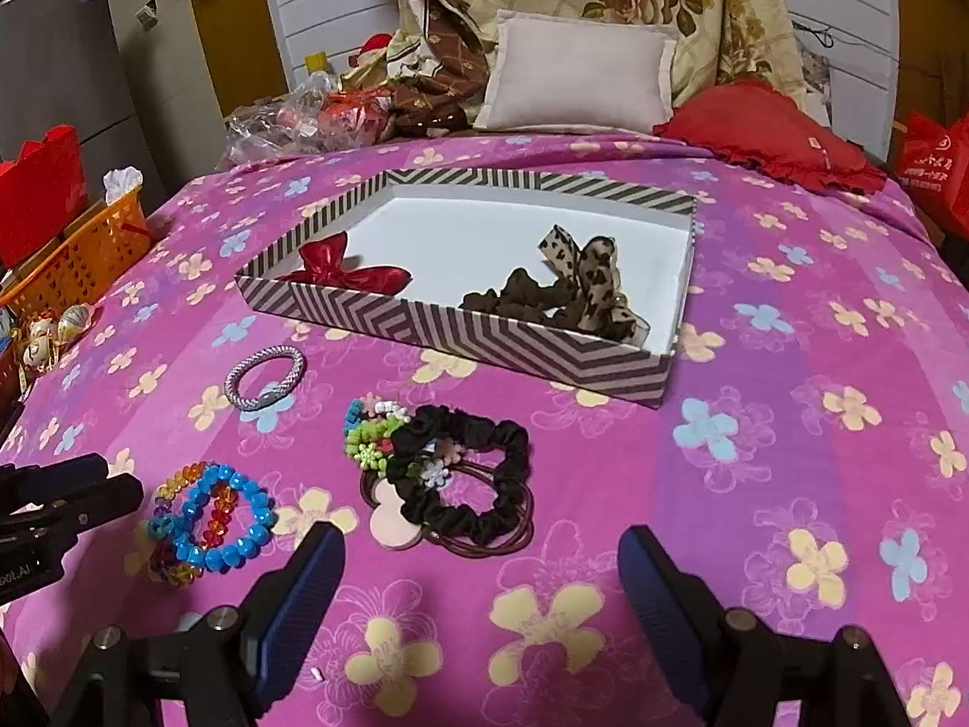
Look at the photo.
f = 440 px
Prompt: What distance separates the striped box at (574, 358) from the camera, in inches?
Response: 8.3 in

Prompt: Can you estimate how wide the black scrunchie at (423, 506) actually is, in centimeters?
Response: 5.8 cm

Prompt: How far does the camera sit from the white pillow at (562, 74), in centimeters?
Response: 68.7 cm

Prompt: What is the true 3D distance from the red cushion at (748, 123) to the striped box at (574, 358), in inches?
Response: 24.8 in

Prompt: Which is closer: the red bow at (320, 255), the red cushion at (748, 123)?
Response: the red bow

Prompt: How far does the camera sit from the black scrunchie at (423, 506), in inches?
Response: 6.9 in

